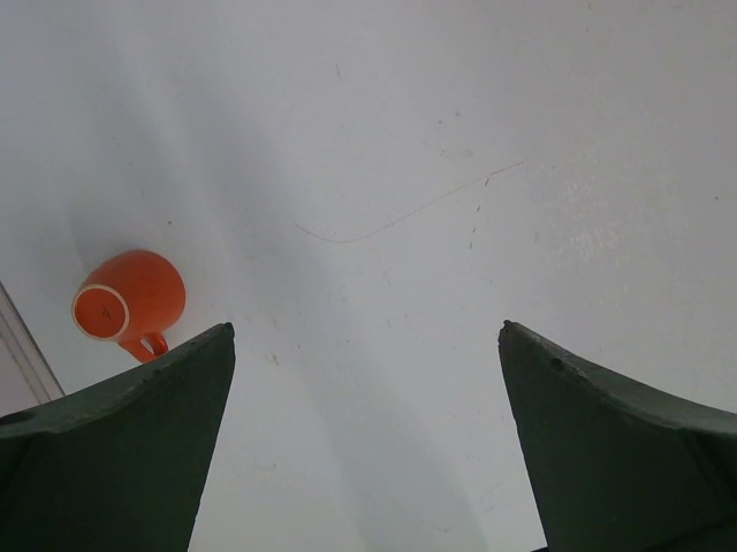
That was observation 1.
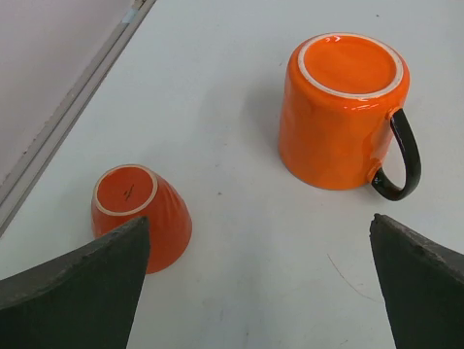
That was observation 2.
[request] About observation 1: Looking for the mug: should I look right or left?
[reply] left
